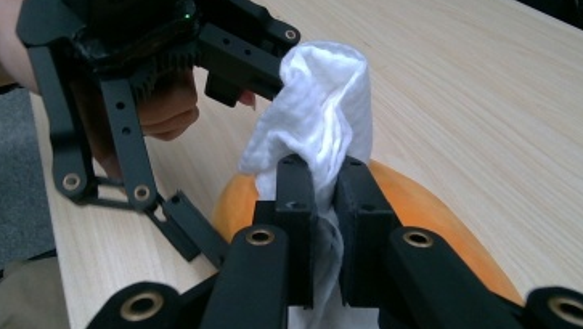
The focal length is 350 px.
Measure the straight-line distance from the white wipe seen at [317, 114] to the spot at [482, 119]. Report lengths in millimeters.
Close to 281mm.

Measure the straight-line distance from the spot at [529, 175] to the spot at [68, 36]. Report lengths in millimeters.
Close to 318mm.

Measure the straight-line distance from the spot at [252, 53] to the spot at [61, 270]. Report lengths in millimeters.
Close to 187mm.

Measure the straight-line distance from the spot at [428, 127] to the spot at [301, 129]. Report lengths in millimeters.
Close to 247mm.

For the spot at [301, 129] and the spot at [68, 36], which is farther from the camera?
It's the spot at [68, 36].

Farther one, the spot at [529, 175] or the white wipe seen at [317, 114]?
The farther one is the spot at [529, 175].

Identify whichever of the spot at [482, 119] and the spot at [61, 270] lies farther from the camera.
It would be the spot at [482, 119].

